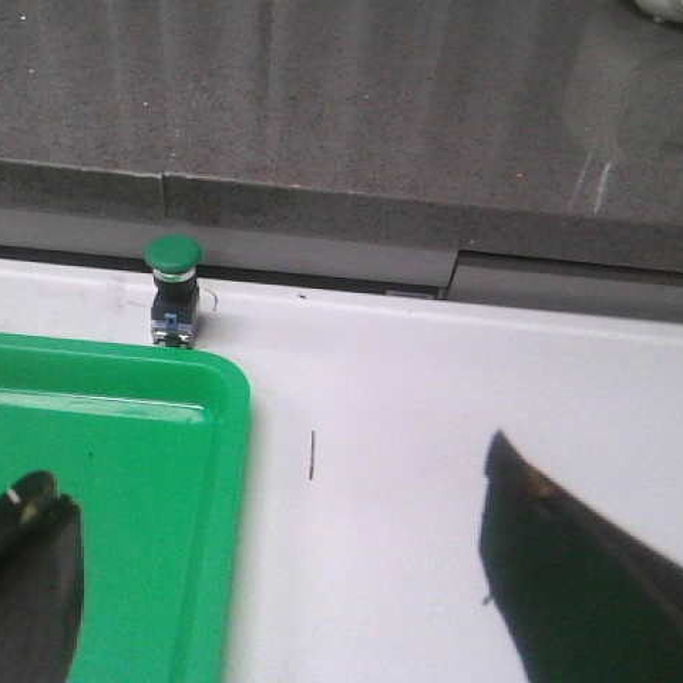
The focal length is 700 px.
From the fingertips, the distance to the green button comes to thirty-seven centimetres.
